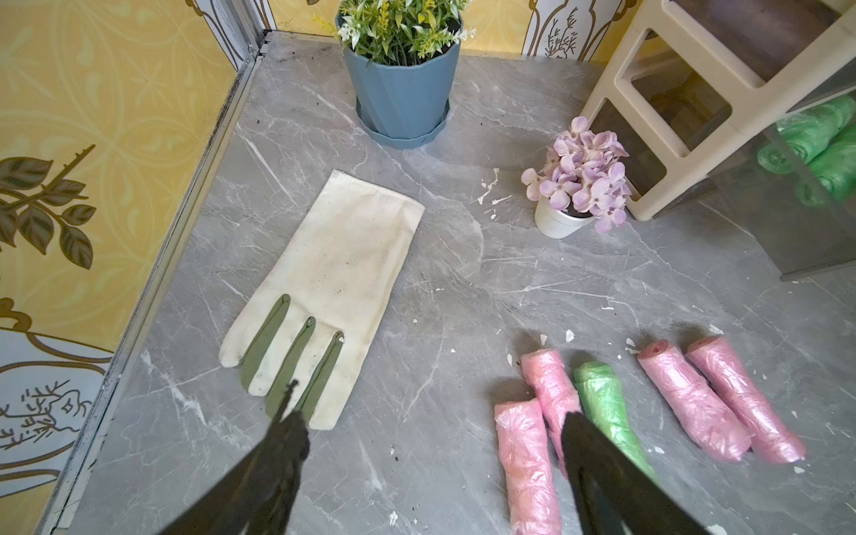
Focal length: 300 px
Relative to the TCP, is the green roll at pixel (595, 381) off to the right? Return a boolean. True
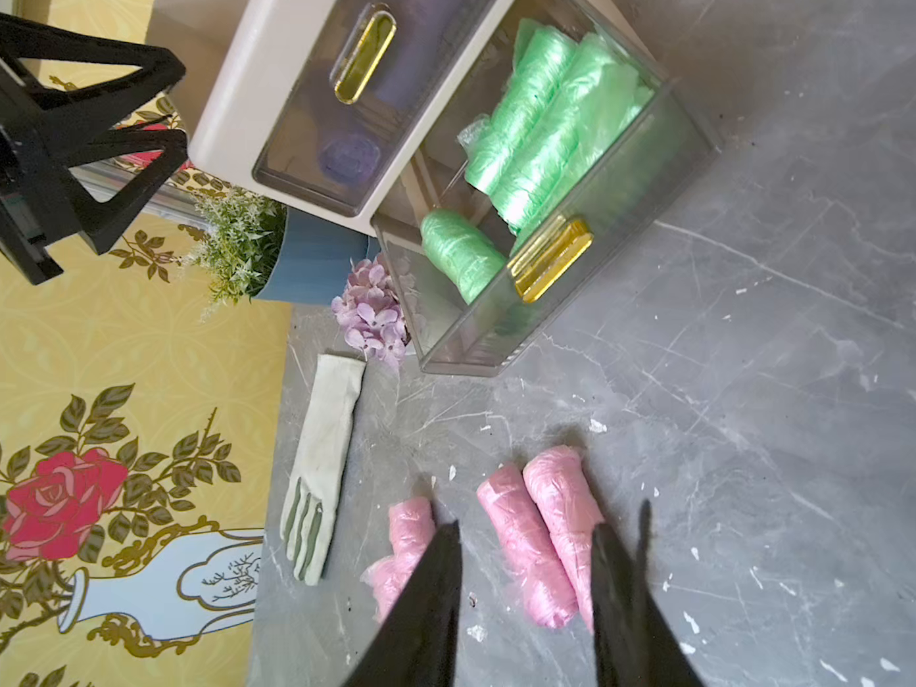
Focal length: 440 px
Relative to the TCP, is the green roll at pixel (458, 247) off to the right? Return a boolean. False
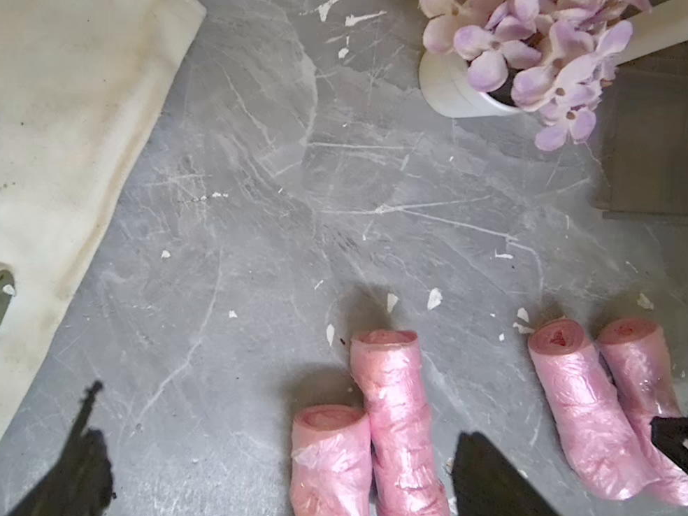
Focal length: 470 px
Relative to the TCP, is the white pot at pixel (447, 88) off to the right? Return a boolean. True
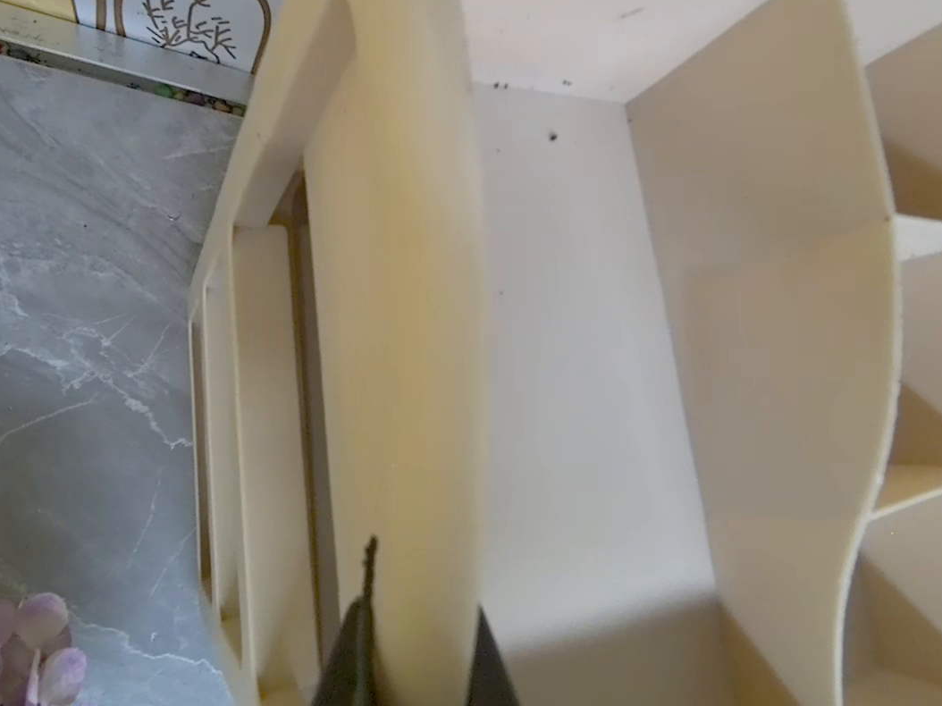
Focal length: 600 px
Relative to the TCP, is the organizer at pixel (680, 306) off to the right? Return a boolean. True
